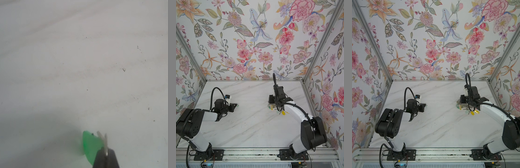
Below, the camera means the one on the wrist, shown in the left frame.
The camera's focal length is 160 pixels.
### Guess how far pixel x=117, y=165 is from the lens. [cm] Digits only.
8.1

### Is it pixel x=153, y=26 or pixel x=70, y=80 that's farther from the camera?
pixel x=153, y=26

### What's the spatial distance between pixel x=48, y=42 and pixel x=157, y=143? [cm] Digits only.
15.6

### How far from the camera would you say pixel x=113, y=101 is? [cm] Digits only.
16.9

